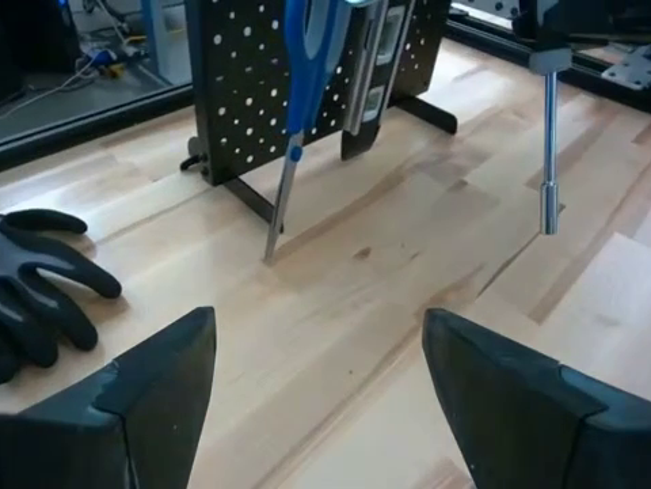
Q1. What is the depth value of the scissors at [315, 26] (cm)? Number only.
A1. 23.8

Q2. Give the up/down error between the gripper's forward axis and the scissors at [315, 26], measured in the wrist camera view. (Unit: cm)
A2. 8.8 up

